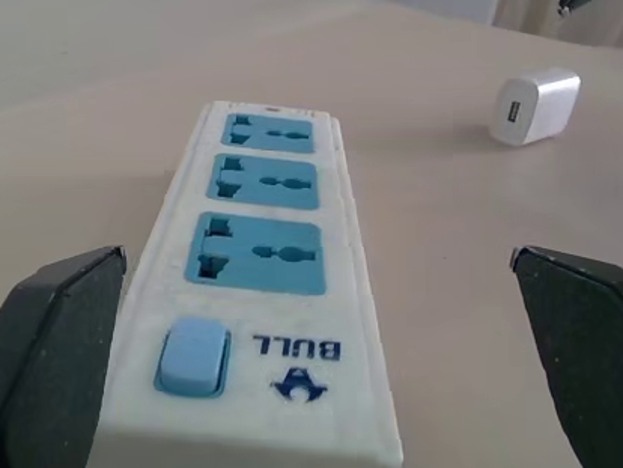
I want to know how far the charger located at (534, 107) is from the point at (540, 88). 0.010 m
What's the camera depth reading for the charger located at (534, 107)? 0.309 m
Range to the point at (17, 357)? 0.062 m
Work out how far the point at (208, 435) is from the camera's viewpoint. 0.091 m
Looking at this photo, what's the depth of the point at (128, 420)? 0.090 m
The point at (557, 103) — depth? 0.326 m
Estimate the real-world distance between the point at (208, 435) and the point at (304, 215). 0.078 m
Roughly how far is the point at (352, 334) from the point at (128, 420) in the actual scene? 0.047 m
